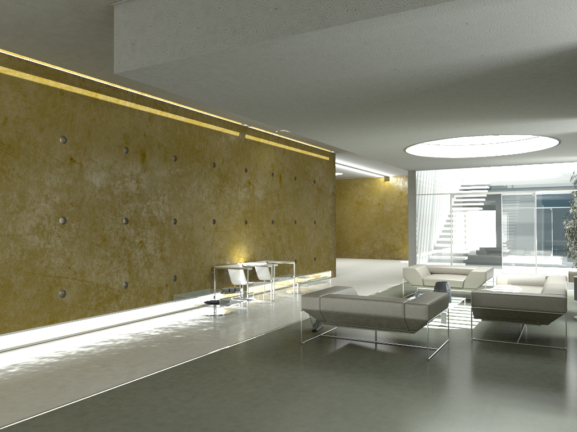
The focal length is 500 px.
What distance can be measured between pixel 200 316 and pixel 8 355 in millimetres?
2802

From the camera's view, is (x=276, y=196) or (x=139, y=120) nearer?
(x=139, y=120)

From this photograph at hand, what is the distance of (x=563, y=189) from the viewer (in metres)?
10.6

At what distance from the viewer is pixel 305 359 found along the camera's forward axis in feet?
16.9

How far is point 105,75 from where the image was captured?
251 inches

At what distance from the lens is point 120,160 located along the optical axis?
22.8ft

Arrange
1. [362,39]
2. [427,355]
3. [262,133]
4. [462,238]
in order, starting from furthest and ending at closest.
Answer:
1. [462,238]
2. [262,133]
3. [427,355]
4. [362,39]

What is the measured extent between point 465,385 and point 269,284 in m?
6.23

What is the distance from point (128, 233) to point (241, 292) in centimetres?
204

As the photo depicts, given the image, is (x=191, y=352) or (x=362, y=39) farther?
(x=191, y=352)

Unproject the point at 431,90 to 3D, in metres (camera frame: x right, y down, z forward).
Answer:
(1.40, -1.23, 4.86)

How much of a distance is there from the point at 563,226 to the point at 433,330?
11655 millimetres

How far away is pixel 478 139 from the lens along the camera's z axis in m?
9.32

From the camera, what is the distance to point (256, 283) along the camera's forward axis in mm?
8575

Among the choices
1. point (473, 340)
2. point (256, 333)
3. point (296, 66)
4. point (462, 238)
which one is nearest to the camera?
point (296, 66)

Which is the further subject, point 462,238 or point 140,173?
point 462,238

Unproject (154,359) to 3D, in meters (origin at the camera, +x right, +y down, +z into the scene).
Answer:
(-1.39, 1.49, 5.18)

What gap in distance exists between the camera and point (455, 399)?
3975 mm

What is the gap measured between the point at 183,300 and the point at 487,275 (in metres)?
5.27

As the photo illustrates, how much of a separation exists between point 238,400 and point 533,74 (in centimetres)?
372

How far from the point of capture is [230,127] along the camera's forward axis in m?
9.23

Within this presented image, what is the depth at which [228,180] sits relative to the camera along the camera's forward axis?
915 cm

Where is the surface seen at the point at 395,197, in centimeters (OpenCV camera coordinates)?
(420, -74, 1964)
